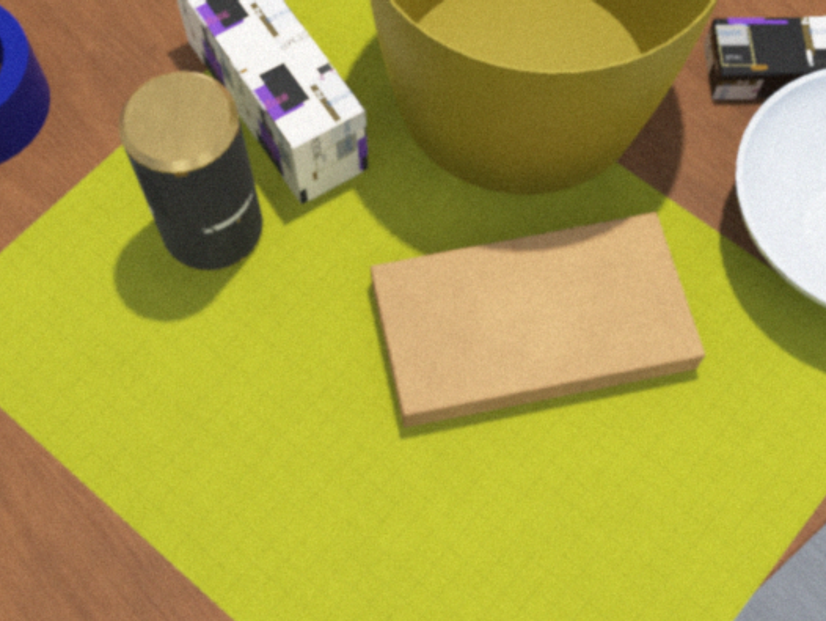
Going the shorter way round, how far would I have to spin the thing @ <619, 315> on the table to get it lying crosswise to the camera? Around 12°.
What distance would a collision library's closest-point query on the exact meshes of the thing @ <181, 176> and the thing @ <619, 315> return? Around 78 mm.
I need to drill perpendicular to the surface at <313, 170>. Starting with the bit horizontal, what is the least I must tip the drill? Around 0°.
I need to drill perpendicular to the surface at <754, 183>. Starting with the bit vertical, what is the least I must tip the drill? Around 46°.
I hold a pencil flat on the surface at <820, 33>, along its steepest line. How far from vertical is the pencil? Around 90°.
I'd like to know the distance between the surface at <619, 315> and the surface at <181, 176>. Around 271 mm.
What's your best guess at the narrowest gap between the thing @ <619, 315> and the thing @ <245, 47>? Around 73 mm.
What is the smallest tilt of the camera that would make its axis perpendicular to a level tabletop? Around 26°.
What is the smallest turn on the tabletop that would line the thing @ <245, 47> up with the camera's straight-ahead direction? Around 33°.
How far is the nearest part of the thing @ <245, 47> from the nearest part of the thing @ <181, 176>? Around 24 mm.
